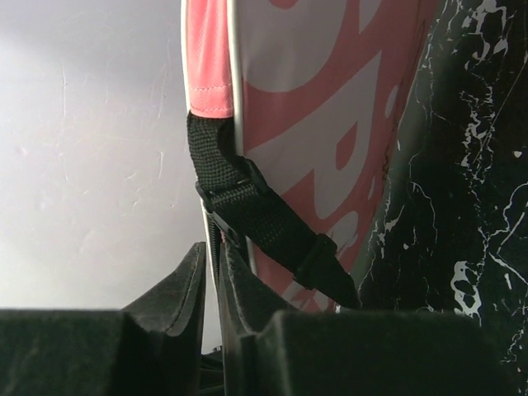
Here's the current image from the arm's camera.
Operator check: the black strap near (263, 219) left or right of TCP? Tell me briefly.
Answer:
Easy: right.
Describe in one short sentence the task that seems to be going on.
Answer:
The gripper seems to be grasping or handling a bag by its strap.
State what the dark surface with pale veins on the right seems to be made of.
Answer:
marble or marble-look stone
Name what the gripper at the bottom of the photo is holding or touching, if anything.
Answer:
apparently the lower part of a bag strap
